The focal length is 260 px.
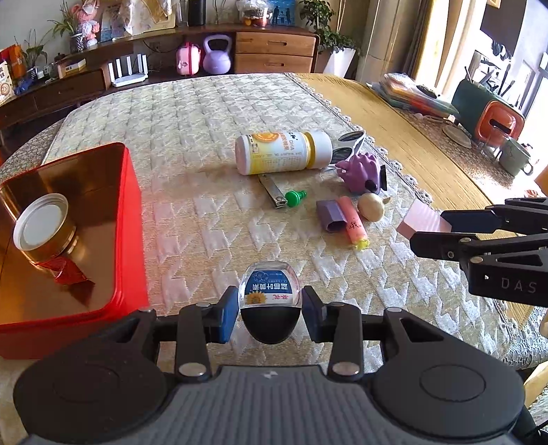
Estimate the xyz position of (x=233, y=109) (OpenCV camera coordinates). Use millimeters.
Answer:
(-68, -191, 408)

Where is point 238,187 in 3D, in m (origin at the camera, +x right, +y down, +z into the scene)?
(-0.038, -0.038, 0.280)

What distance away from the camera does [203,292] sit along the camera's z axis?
0.20 metres

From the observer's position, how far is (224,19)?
1382mm

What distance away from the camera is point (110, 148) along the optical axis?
0.713ft

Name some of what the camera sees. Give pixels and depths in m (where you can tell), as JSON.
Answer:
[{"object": "white-and-yellow supplement bottle", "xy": [283, 152], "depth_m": 0.272}, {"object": "round gold tin", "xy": [42, 228]}, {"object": "red tin box", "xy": [129, 221], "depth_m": 0.183}, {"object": "purple hedgehog toy", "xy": [363, 172], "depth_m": 0.257}, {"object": "purple tube", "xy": [330, 215], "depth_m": 0.243}, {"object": "pink tube", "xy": [353, 224], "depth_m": 0.241}]

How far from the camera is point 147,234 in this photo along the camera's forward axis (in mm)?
227

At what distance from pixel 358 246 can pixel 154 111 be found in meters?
0.39

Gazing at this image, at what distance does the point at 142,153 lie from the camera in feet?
1.02

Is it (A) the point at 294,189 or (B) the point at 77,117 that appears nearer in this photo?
(A) the point at 294,189

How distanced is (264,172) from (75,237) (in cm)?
21.7

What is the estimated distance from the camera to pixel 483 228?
6.18 inches

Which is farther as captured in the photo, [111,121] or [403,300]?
[111,121]

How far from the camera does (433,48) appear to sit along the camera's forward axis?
3.752 ft

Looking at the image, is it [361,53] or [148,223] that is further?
[361,53]

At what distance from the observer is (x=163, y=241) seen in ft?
0.73

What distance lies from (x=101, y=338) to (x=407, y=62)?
6.332 ft

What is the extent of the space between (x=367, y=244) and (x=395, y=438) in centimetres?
21.0
